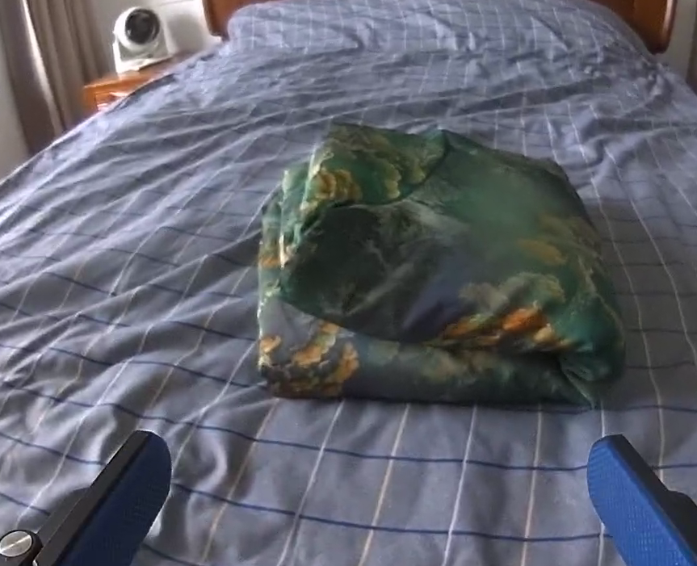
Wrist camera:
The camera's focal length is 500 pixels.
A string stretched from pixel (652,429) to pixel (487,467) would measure five inches.
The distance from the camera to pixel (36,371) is fifteen inches.
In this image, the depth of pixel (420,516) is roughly eleven inches.
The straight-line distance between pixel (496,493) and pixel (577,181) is twenty inches.
